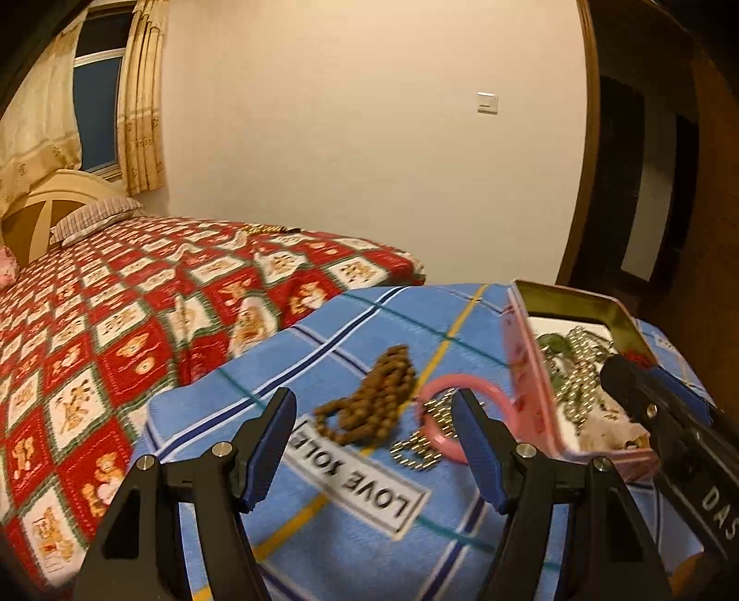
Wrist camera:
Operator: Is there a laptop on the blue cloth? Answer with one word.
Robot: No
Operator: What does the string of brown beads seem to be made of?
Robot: The brown beads look like they are made of wood or seeds.
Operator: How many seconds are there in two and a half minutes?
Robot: There are 150 seconds in two and a half minutes.
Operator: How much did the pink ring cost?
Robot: I can't tell from the photo how much the pink ring cost.
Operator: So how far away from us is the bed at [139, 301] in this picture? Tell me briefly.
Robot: Roughly 11.8 inches.
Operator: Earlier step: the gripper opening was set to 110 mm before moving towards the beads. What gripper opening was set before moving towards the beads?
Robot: The gripper opening was set to 110 mm.
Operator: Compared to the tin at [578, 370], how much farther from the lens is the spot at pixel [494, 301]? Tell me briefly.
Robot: Close to 5.0 inches.
